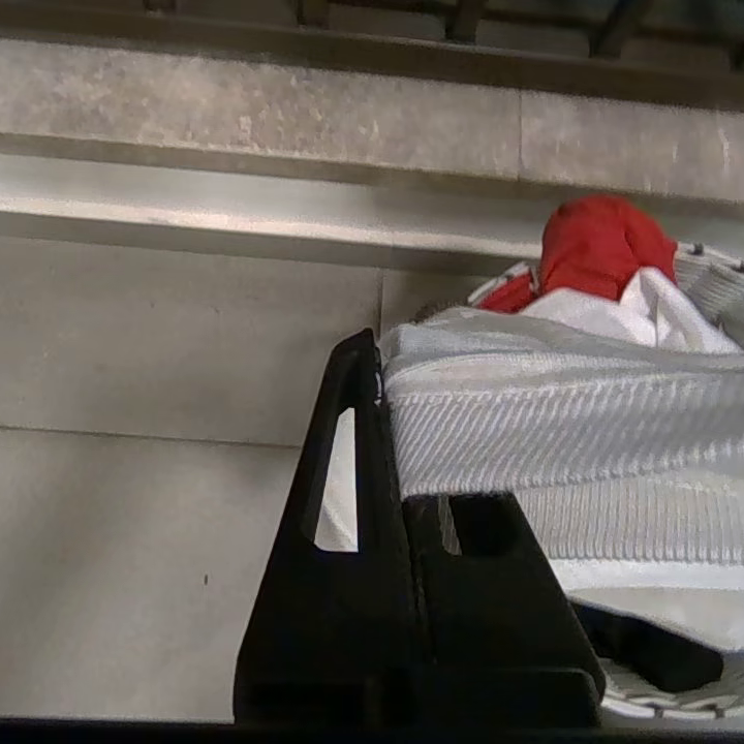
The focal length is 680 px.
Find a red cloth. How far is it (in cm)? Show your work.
Position in the image: (606, 239)
Opposite edges: (608, 195), (608, 298)
Size in pixels = 298 − 195 = 103 px
Actual size ≈ 8.1 cm
Depth = focal length × actual size / size in pixels = 680 × 8.1 / 103 = 53.5 cm
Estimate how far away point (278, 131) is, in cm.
62.2
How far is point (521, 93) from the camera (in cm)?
63.9
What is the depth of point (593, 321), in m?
0.493
